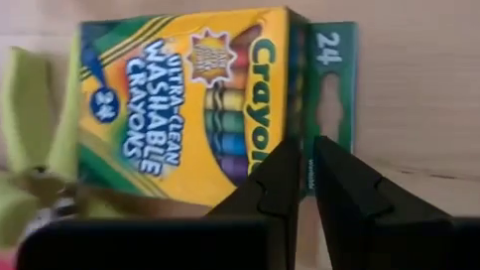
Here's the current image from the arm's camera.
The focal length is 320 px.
alignment offset from the tool axis to the crayon box at (195,97): Left: 1.6 inches, then up: 0.5 inches.
forward reach from the gripper tips to the crayon box at (195,97): 0.6 inches.
